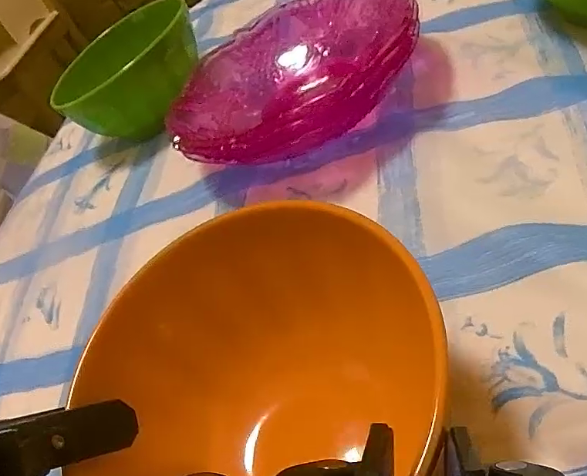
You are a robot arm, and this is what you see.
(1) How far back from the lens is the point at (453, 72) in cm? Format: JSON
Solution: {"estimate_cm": 35.9}
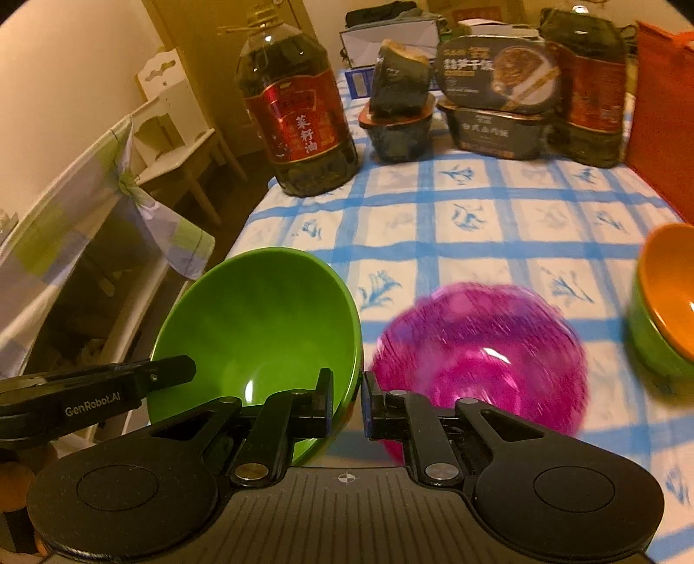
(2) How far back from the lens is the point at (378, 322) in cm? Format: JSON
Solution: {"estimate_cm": 34.8}
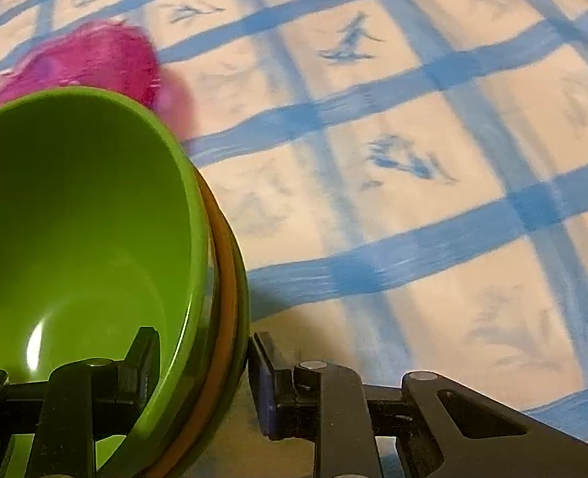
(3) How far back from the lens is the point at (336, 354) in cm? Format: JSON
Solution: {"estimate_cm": 25.1}
